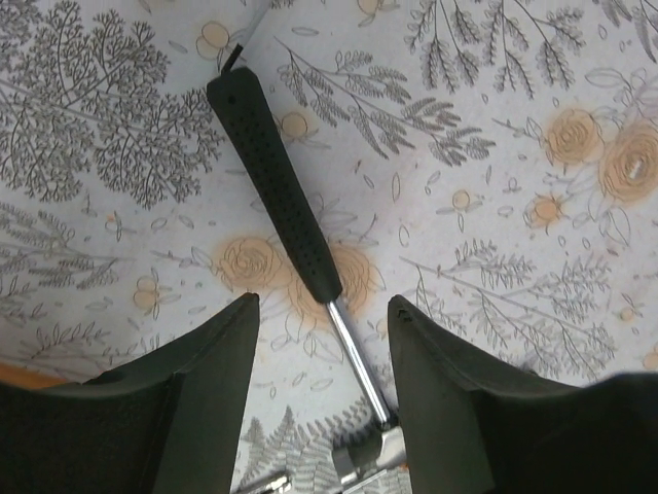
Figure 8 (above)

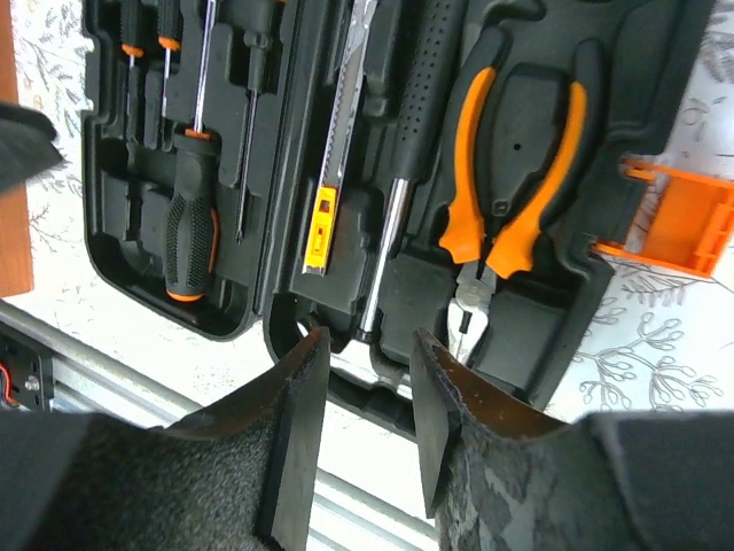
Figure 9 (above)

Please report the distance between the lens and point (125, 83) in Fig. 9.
The photo places point (125, 83) in Fig. 9 at a depth of 0.260 metres.
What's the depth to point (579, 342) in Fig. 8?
The distance from the camera to point (579, 342) in Fig. 8 is 0.234 metres.
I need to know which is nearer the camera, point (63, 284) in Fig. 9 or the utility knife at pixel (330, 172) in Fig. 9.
Of point (63, 284) in Fig. 9 and the utility knife at pixel (330, 172) in Fig. 9, the camera is closer to the utility knife at pixel (330, 172) in Fig. 9.
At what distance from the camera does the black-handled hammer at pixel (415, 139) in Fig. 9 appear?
The z-distance from the camera to the black-handled hammer at pixel (415, 139) in Fig. 9 is 0.194 metres.
